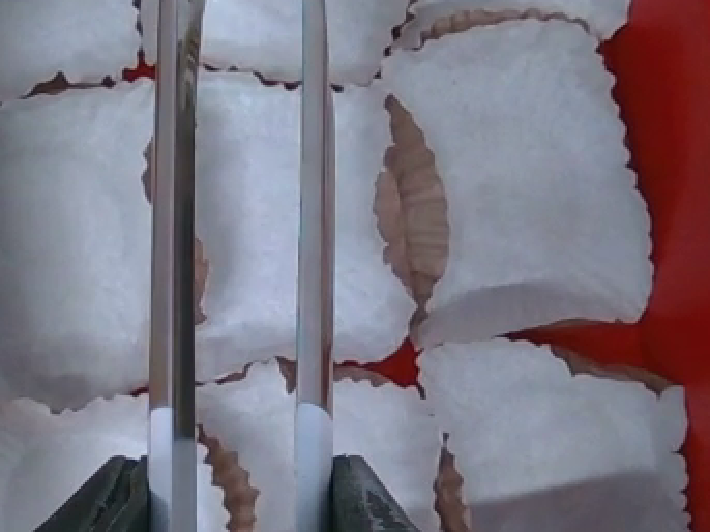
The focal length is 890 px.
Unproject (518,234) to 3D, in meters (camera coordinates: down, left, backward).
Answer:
(-0.008, -0.046, -0.257)

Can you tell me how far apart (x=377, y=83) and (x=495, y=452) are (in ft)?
0.357

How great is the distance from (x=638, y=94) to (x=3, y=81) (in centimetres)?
17.1

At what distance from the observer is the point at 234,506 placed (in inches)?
9.21

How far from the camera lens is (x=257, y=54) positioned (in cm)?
24.3

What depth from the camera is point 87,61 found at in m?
0.233

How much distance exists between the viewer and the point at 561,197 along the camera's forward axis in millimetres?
258

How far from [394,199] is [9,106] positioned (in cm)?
10.5

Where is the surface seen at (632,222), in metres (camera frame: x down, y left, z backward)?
(-0.012, -0.077, -0.257)

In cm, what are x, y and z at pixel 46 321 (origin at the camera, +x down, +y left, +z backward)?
(1.5, 8.2, -23.0)

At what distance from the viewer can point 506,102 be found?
0.256m

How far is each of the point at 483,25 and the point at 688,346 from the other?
103 millimetres

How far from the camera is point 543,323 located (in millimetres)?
254

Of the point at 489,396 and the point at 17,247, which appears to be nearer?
the point at 17,247

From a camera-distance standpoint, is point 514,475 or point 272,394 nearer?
point 272,394

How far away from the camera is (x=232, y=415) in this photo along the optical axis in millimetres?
236

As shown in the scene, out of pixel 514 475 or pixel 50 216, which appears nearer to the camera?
pixel 50 216

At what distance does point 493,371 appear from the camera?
9.93 inches

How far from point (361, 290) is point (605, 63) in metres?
0.095

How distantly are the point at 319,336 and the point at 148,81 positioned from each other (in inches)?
4.84

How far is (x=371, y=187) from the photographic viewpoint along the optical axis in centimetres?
24.3
